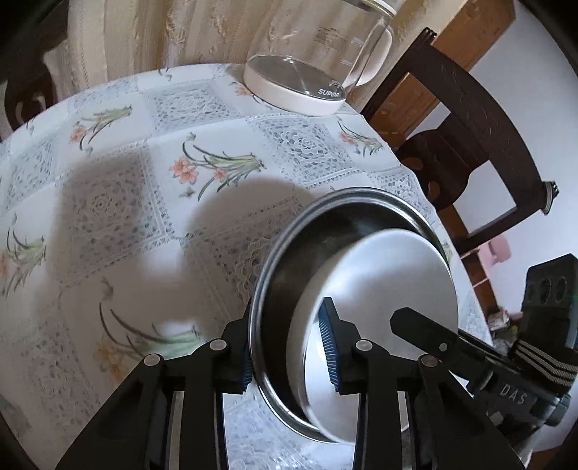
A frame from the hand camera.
[request] Estimate the distance that separates the spot at pixel <386, 383> and the spot at pixel <279, 230>.
A. 0.199 m
B. 0.129 m
[reply] B
[request] Need the farther of the spot at pixel <327, 80> and the spot at pixel <331, 229> from the camera.
A. the spot at pixel <331, 229>
B. the spot at pixel <327, 80>
[reply] B
[request] What's the camera-distance offset of the spot at pixel <184, 115> beyond the spot at pixel <386, 383>?
A. 0.077 m
B. 0.124 m
[reply] B
